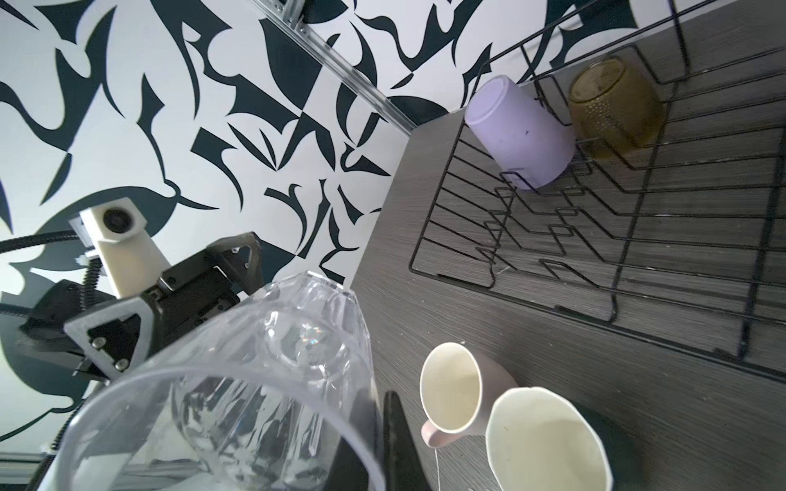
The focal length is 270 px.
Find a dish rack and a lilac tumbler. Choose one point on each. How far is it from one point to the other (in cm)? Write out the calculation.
Dish rack: pixel (642, 248), depth ≈ 28.1 cm
Lilac tumbler: pixel (530, 145), depth ≈ 33.3 cm
Offset across the image ≈ 14.5 cm
Depth offset = 33.3 - 28.1 = 5.2 cm
Distance = sqrt(offset across the image^2 + depth offset^2) = sqrt(14.5^2 + 5.2^2) = 15.4 cm
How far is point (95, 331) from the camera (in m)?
0.205
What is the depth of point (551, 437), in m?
0.261
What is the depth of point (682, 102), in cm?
30.3
